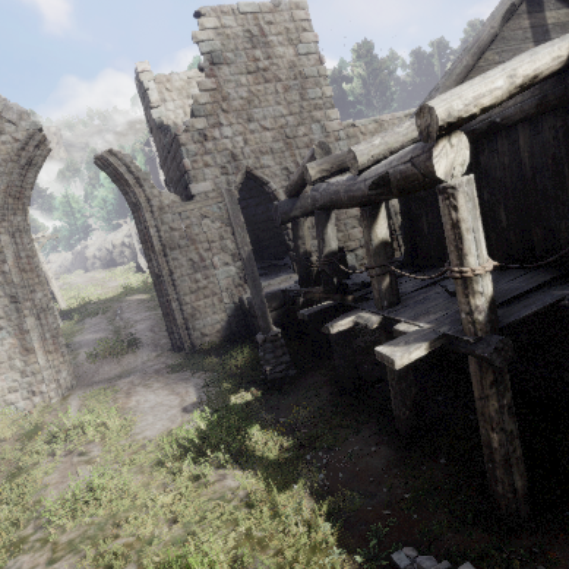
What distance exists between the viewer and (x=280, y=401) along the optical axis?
10624 millimetres

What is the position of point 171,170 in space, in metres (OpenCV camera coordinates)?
(-4.35, -4.52, 18.44)

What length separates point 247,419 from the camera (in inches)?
399

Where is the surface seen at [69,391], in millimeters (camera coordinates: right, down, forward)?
(-6271, 3080, 14712)

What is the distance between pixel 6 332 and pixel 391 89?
50.6m

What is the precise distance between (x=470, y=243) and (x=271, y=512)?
474 cm

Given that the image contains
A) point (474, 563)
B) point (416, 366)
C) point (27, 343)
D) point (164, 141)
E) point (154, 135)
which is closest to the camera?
point (474, 563)

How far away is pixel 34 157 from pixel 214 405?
930 cm

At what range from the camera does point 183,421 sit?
1060 cm

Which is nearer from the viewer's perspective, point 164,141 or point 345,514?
point 345,514

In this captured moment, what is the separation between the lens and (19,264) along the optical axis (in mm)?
14012

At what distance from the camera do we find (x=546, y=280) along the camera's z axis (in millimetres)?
6137

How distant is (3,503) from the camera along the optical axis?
9.52m

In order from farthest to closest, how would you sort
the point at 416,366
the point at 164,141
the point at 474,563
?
the point at 164,141 → the point at 416,366 → the point at 474,563

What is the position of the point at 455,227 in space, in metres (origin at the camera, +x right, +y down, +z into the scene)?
(1.92, -0.64, 5.06)

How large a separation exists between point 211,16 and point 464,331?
48.8 ft

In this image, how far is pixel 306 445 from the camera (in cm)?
829

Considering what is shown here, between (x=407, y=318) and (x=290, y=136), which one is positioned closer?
(x=407, y=318)

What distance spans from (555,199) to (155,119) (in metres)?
15.9

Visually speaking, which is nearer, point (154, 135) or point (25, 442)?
point (25, 442)

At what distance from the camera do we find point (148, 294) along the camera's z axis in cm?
2759

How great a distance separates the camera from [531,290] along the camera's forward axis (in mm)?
6046

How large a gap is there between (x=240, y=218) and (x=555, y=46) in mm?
7426
